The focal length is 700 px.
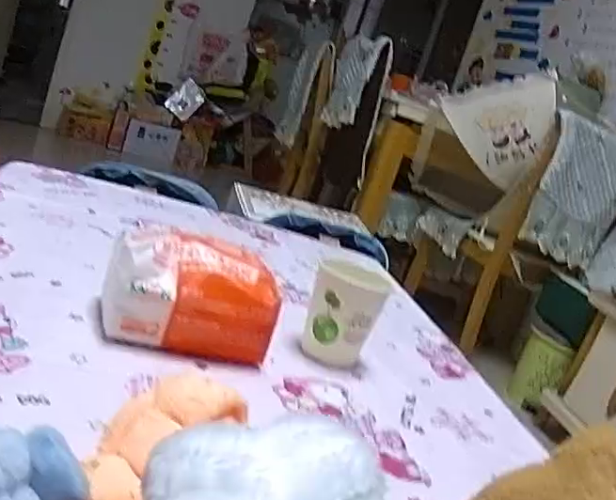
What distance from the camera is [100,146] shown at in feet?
11.950

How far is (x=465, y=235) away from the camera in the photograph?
201.5 centimetres

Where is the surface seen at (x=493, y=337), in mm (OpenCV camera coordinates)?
(624, 282, 2302)

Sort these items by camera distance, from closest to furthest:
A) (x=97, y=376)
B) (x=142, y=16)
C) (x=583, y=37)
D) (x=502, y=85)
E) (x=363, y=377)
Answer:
(x=97, y=376), (x=363, y=377), (x=502, y=85), (x=583, y=37), (x=142, y=16)

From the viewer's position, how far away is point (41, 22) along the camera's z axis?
3.929 metres

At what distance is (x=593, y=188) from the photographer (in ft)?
6.092

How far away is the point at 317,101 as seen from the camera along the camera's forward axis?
2.537 m

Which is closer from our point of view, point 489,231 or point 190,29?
point 489,231

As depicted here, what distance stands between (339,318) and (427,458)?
139mm

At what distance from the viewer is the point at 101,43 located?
3664 millimetres

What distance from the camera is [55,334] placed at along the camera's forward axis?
0.439 metres

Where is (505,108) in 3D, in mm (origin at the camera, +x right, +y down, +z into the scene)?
(534, -398, 1848)

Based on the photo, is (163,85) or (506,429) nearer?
(506,429)

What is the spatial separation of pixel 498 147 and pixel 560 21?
1.082m

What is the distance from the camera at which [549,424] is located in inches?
71.46

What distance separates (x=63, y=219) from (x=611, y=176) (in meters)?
1.614

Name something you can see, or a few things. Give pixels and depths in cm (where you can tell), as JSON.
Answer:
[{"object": "paper cup", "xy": [346, 311], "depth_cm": 54.6}, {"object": "orange plush", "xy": [149, 438]}]

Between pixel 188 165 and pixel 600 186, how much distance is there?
7.917ft
